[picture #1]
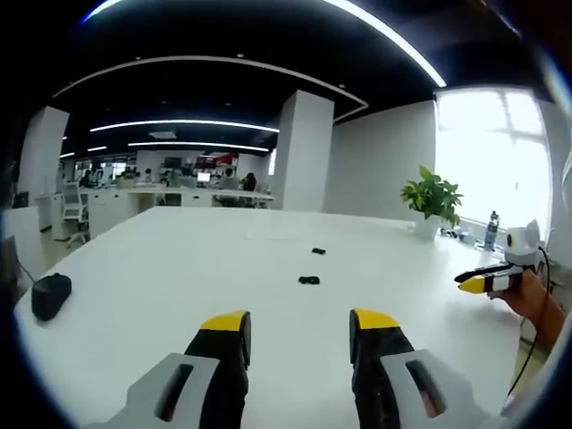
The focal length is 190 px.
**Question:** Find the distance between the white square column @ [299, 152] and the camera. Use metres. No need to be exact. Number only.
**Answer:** 3.0

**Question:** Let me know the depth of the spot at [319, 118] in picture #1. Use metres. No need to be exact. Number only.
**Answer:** 3.0

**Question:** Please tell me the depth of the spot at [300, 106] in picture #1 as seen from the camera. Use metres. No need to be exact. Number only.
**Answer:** 2.8

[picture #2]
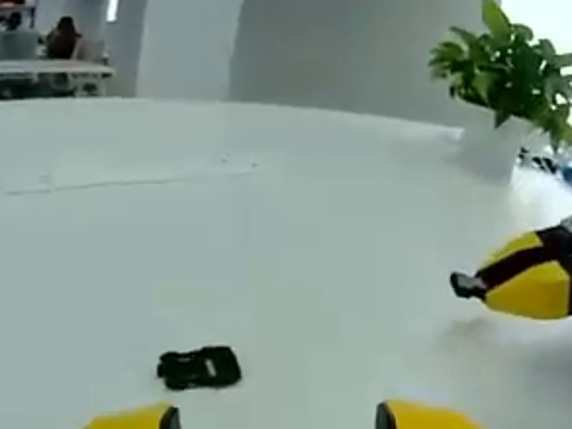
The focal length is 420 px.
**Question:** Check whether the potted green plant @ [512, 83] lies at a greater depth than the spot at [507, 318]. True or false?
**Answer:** True

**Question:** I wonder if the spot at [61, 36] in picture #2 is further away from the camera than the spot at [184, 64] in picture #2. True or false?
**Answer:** True

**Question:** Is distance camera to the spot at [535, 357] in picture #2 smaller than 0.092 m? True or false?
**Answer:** False

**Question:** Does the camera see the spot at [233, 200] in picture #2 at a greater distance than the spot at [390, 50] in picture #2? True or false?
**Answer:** False

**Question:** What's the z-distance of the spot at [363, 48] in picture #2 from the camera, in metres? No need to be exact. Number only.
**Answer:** 2.8

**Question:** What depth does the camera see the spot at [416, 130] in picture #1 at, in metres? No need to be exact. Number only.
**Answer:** 2.1

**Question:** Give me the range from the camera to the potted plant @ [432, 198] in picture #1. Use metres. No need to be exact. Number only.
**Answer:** 0.8

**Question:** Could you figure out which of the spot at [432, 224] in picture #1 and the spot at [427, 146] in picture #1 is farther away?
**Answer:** spot at [427, 146] in picture #1

